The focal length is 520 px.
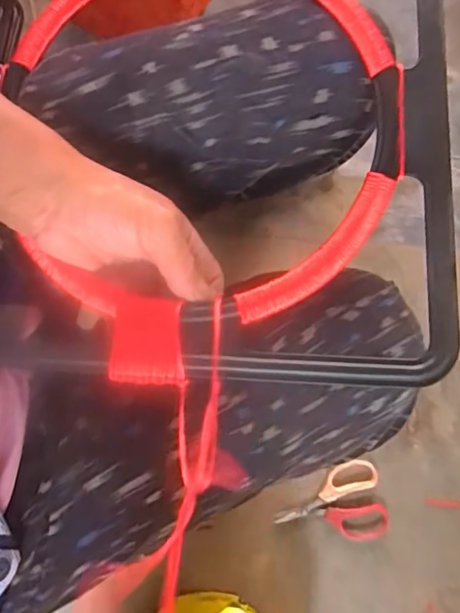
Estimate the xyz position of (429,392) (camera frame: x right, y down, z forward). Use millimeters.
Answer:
(280, 109, 775)

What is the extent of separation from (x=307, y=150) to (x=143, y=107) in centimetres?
12.4

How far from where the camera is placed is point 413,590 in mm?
756

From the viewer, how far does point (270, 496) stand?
744mm

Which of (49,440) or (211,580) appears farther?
(211,580)

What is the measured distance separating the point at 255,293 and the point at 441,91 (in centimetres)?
18.0

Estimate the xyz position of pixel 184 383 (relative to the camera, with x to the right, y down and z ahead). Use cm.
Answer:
(-2.8, 4.1, 31.8)

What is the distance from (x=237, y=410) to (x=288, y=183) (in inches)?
7.31

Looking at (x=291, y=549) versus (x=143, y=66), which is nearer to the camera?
(x=143, y=66)

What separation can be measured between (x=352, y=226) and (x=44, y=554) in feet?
0.902

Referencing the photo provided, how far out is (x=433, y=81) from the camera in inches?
12.74

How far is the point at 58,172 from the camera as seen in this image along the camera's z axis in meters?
0.286

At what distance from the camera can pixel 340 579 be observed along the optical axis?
737mm

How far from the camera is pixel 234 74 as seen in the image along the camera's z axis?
1.053 ft

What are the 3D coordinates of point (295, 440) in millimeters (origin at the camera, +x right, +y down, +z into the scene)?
(43, 85, 376)

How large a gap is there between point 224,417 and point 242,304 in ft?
0.275

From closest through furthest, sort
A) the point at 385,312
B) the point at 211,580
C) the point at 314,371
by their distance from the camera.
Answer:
1. the point at 314,371
2. the point at 385,312
3. the point at 211,580

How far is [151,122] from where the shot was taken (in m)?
0.326

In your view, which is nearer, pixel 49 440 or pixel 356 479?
pixel 49 440

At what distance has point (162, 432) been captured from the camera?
13.72 inches

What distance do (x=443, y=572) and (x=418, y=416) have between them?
192 mm

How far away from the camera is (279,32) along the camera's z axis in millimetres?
318

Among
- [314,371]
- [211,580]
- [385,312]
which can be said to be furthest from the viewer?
[211,580]
